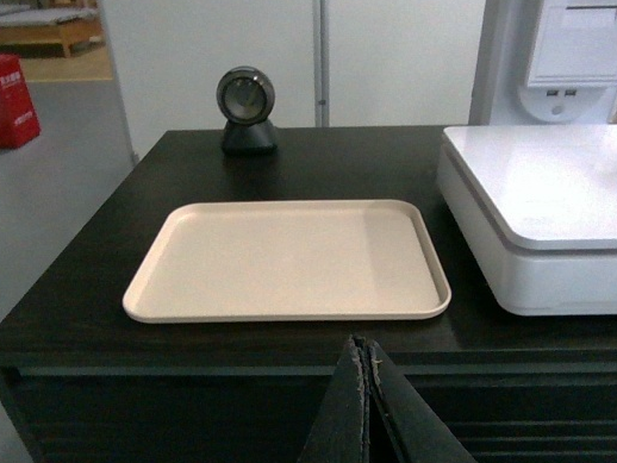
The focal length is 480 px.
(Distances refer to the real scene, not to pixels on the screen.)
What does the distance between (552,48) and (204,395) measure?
22.42 inches

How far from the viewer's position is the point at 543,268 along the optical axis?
37.6 centimetres

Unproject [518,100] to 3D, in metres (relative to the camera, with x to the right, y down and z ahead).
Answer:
(0.289, -0.181, 0.657)

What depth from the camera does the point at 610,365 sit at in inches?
15.49

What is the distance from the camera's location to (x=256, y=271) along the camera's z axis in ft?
1.633

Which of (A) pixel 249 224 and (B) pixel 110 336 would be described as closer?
(B) pixel 110 336

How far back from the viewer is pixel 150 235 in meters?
0.574

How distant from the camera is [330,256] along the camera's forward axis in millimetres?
515

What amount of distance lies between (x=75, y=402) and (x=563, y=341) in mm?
429

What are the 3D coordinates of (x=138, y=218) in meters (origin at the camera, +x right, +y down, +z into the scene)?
(-0.215, -0.017, 0.613)

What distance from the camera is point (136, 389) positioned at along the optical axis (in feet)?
1.382

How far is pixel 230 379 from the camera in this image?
41.1 cm

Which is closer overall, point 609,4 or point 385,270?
point 385,270

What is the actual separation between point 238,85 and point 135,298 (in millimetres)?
419

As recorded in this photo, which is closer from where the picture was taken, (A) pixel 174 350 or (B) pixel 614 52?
(A) pixel 174 350

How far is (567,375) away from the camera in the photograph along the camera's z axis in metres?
0.394

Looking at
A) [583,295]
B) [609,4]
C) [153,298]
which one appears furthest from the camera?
[609,4]

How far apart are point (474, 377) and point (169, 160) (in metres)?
0.578

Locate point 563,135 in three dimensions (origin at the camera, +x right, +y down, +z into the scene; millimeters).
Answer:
(305, -116, 568)

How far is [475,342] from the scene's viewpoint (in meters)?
0.393

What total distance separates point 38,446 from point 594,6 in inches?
30.63

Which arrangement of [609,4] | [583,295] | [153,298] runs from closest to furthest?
[583,295] → [153,298] → [609,4]

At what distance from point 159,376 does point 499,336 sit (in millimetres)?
293
